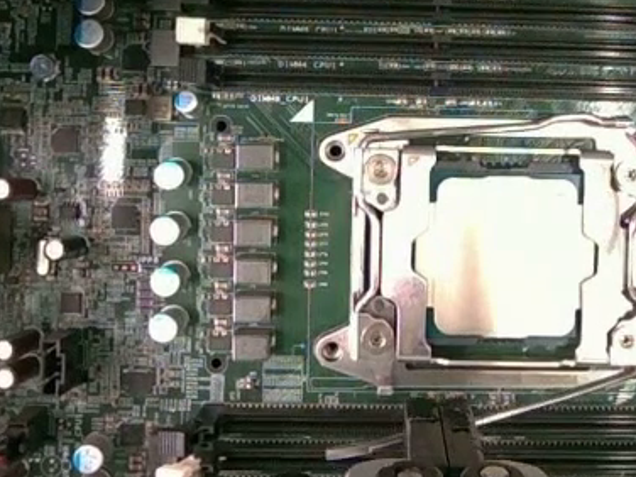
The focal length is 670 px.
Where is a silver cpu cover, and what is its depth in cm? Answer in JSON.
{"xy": [499, 230], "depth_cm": 18.2}
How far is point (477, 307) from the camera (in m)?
0.18
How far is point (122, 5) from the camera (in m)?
0.19
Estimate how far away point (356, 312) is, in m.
0.18
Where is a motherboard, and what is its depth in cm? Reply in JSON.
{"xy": [271, 185], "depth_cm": 18.1}
